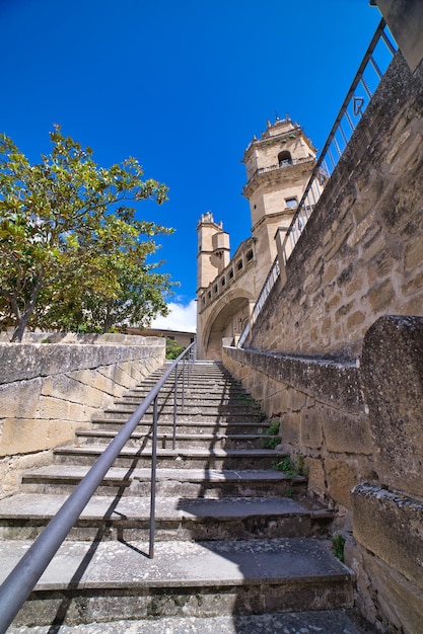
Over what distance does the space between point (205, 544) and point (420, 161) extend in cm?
279

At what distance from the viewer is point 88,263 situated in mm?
6871

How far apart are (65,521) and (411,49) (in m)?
2.75

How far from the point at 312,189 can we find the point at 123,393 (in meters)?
4.41

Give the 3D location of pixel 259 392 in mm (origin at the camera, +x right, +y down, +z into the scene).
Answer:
(743, 1177, 4242)

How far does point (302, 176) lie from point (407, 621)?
59.4ft

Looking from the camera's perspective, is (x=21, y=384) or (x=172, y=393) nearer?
(x=21, y=384)

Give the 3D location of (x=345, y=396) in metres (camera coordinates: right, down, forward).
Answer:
(0.86, 0.51, 1.75)

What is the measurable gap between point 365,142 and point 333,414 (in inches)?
87.6

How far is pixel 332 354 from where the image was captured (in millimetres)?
2719

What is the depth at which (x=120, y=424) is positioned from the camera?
329 centimetres

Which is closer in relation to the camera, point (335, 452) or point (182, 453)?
point (335, 452)

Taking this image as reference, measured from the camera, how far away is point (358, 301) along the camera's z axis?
7.61 ft

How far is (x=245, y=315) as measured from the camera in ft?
58.5

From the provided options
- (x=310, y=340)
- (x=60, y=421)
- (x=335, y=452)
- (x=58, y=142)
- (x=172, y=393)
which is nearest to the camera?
(x=335, y=452)

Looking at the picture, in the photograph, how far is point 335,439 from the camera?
1.96 meters

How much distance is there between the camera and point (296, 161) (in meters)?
16.2

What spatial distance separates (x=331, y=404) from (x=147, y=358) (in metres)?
5.10

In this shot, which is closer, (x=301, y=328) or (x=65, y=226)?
(x=301, y=328)

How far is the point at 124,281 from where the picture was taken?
1237 centimetres

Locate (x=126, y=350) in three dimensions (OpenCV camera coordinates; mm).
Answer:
(-1480, 590, 4730)

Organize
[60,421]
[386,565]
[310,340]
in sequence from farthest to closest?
[310,340]
[60,421]
[386,565]

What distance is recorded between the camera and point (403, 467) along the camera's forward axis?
0.99 m
